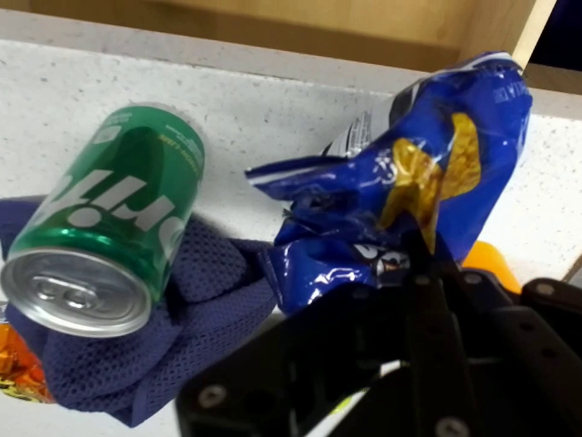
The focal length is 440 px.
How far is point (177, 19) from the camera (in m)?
0.343
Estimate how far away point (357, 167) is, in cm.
13.2
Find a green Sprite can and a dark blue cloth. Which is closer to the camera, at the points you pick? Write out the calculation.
Green Sprite can: at (85, 272), depth ≈ 16.5 cm
Dark blue cloth: at (117, 375), depth ≈ 26.1 cm
Comparison: 16.5 < 26.1
Closer to the camera: green Sprite can
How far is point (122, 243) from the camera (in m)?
0.168
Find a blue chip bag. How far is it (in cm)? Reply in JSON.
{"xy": [411, 173], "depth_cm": 13.1}
